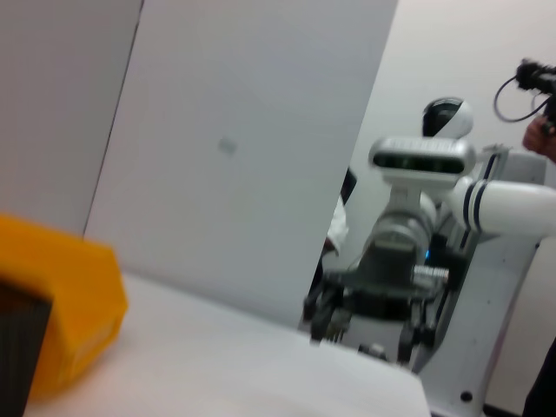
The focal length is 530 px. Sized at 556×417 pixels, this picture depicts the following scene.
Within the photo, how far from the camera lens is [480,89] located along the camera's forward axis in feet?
8.628

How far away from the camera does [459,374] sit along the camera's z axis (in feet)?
6.937

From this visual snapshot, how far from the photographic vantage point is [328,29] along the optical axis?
0.852 meters

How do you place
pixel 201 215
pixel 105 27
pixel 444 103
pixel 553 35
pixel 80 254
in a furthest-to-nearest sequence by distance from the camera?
pixel 553 35 > pixel 444 103 > pixel 201 215 > pixel 105 27 > pixel 80 254

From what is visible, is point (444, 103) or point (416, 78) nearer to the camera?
point (444, 103)

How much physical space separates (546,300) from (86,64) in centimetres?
282.4

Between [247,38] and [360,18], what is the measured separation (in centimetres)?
18.3

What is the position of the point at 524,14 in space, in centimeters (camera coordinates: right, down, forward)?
(121.6, -94.9, 257.7)

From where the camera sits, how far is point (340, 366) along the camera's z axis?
761 mm

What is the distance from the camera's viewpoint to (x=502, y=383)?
9.735ft

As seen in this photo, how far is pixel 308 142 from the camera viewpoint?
0.872m

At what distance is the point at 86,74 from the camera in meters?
0.783

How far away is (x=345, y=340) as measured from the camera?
2.493 meters

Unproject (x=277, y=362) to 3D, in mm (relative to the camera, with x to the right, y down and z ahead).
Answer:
(7, 202, 705)

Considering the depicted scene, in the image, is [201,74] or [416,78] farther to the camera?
[416,78]

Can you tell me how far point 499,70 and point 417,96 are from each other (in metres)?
0.406

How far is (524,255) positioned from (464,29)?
1213mm
